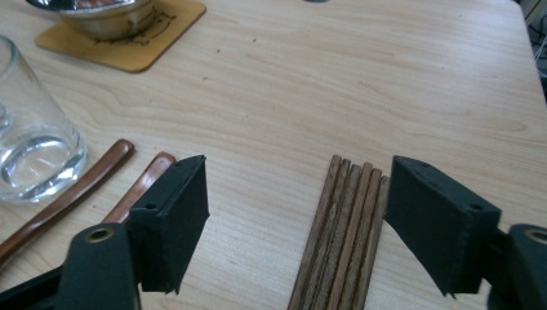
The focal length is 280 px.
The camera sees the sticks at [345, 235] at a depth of 0.174 metres.
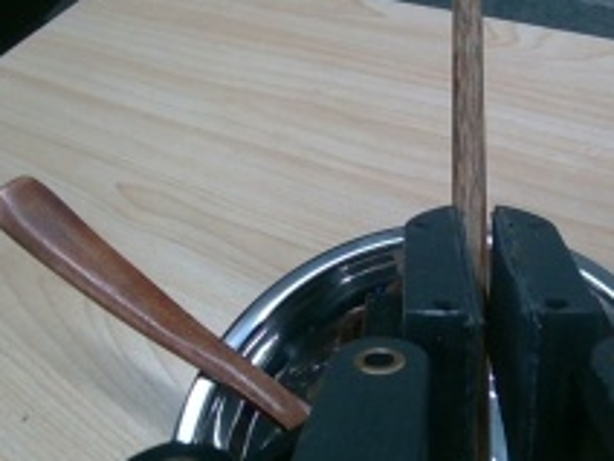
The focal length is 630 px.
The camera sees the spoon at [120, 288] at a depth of 0.183 metres.
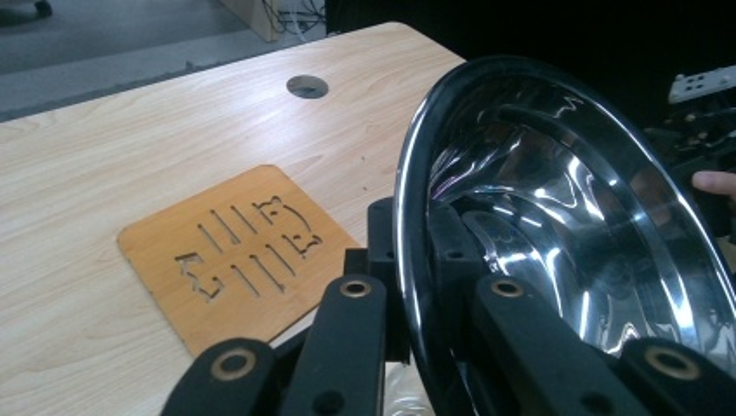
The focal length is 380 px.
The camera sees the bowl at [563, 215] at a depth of 0.187 metres.
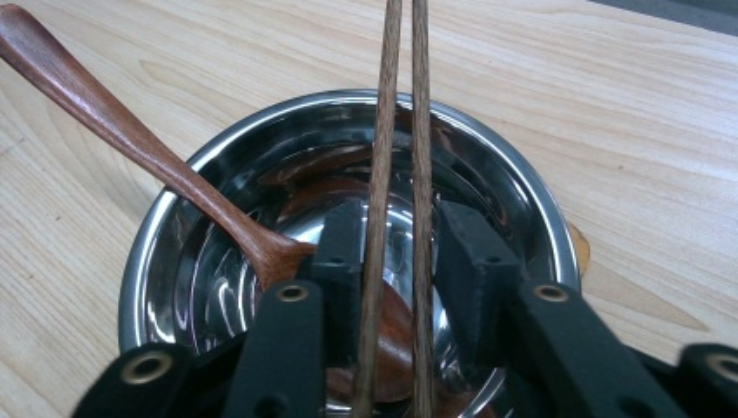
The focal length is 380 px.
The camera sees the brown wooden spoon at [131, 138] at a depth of 0.125 metres.
